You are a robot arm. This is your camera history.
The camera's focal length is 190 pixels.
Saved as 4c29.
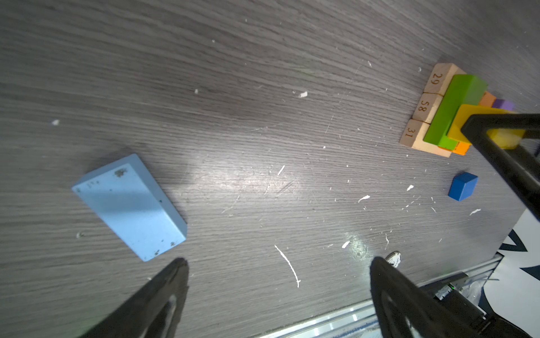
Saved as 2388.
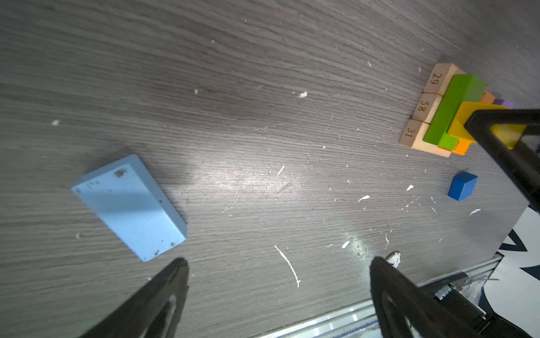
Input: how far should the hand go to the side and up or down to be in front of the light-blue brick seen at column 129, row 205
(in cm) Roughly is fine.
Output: 8 cm left, 2 cm up
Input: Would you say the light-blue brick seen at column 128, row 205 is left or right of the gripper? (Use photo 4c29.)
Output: left
